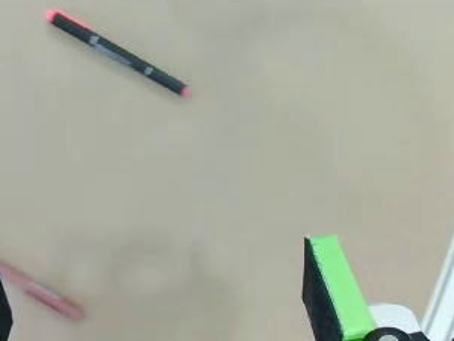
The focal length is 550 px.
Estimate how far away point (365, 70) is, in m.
0.449
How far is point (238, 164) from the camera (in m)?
0.431
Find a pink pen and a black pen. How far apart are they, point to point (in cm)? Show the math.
Pink pen: pixel (41, 293), depth ≈ 40.0 cm
Black pen: pixel (74, 28), depth ≈ 45.4 cm
Offset across the image ≈ 21.0 cm
Depth offset = 45.4 - 40.0 = 5.4 cm
Distance = sqrt(offset across the image^2 + depth offset^2) = sqrt(21.0^2 + 5.4^2) = 21.7 cm
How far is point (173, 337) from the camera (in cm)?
39.7
